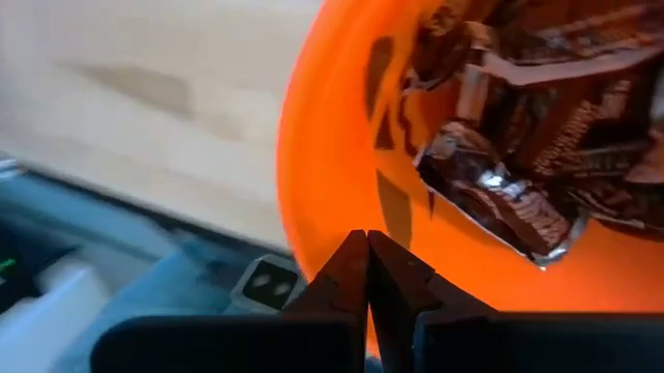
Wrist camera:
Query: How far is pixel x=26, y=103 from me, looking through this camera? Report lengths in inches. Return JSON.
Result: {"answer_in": 11.1}
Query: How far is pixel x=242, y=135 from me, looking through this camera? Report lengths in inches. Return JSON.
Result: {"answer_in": 8.9}
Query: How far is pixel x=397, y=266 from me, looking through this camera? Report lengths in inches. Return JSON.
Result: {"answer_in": 3.1}
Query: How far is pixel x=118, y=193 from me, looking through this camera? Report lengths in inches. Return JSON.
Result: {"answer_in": 12.4}
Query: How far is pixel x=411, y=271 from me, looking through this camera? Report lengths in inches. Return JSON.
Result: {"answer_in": 3.0}
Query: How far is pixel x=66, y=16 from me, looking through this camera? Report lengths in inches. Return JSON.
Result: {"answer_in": 8.6}
